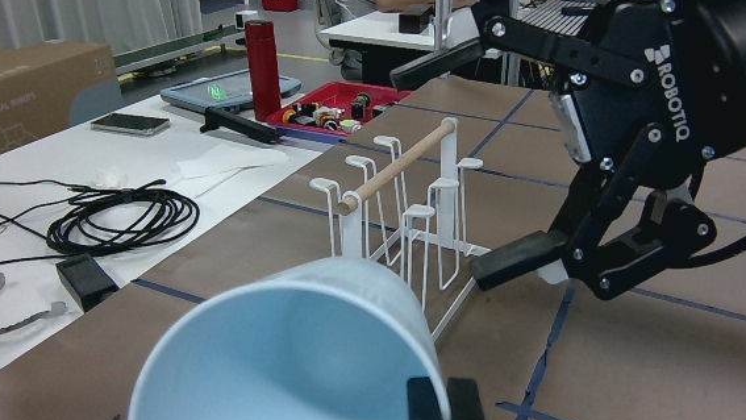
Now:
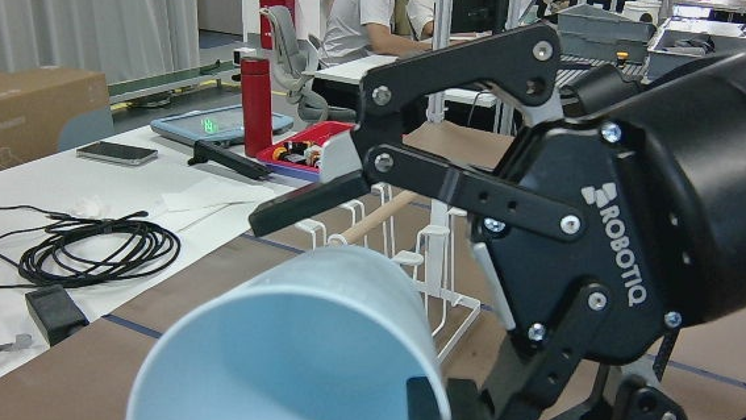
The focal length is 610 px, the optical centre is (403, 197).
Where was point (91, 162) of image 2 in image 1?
[105, 134]
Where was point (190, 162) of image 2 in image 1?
[202, 129]
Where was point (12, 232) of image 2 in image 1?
[36, 206]
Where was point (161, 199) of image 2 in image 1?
[177, 167]
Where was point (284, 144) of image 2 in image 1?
[293, 106]
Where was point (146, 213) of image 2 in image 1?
[164, 182]
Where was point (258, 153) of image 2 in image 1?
[268, 117]
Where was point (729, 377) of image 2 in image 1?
[736, 311]
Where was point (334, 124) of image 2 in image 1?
[341, 83]
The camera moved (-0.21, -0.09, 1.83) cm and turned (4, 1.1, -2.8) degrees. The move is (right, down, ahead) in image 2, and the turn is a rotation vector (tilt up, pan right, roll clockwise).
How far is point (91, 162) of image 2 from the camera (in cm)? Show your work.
Same point in image 1: (105, 134)
Lens distortion: small
Corrected for the turn = (105, 134) rotated by (-4, -1.1, 2.8) degrees = (95, 162)
Parallax in x = 95 - 91 = 4 px, too small to triangulate
Depth by eye ~ 130.9 cm
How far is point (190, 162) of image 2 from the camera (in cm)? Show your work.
Same point in image 1: (202, 129)
Lens distortion: small
Corrected for the turn = (202, 129) rotated by (-4, -1.1, 2.8) degrees = (193, 162)
Parallax in x = 193 - 190 = 3 px, too small to triangulate
Depth by eye ~ 133.6 cm
